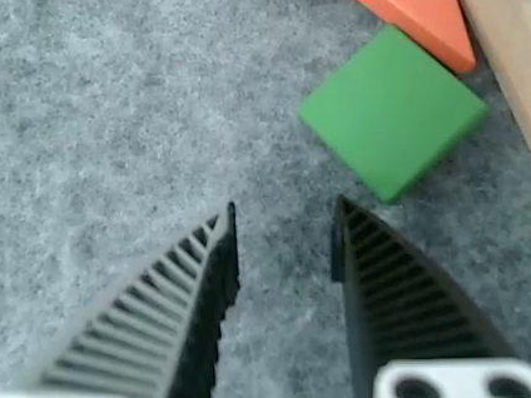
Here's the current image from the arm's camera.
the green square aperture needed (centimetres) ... 3.3
